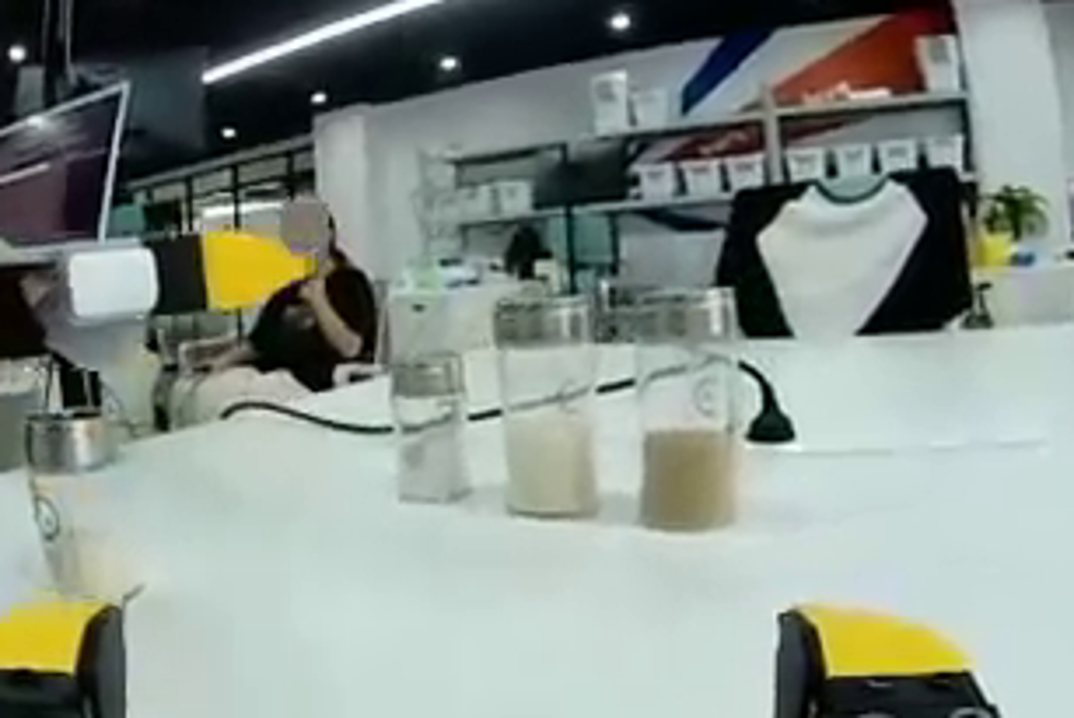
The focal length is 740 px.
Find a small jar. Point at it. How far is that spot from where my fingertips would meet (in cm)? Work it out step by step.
Where the fingertips would meet: pixel (507, 588), depth ~ 12.8 cm
Small jar: pixel (547, 359), depth ~ 39.0 cm
Forward = object depth - fingertip depth = 39.0 - 12.8 = 26.2 cm
Right of the fingertips ~ 4.3 cm
Down from the fingertips ~ -1.7 cm
Straight-line distance = sqrt(forward**2 + right**2 + down**2) = sqrt(26.2**2 + 4.3**2 + (-1.7)**2) = 26.6 cm
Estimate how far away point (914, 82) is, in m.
4.227
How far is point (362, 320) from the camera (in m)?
2.559
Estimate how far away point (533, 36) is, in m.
5.570
